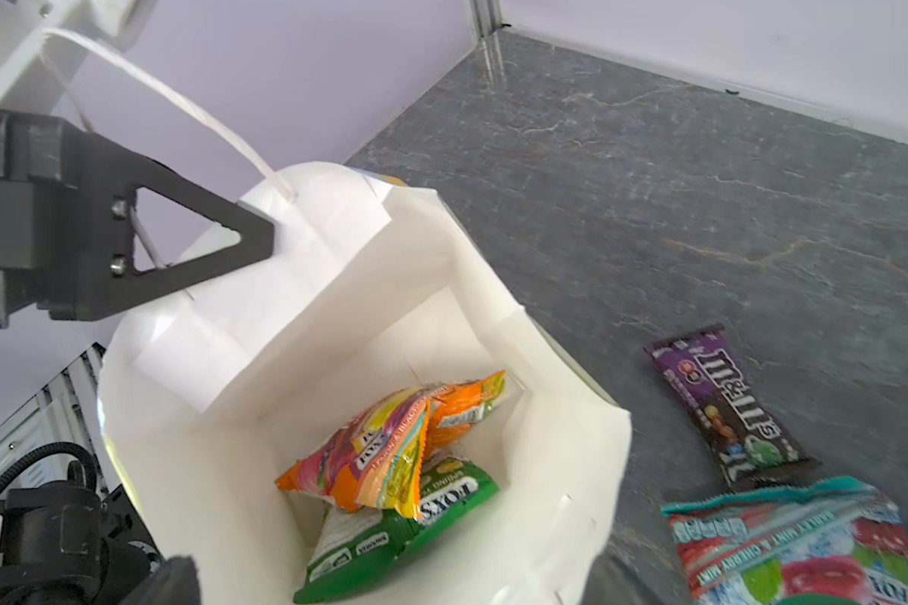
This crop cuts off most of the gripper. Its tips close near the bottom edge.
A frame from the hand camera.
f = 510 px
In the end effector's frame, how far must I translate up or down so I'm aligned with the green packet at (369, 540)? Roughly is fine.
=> Down: 7 in.
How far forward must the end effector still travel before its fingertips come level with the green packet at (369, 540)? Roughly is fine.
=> ~6 in.
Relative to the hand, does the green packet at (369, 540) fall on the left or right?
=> Left.
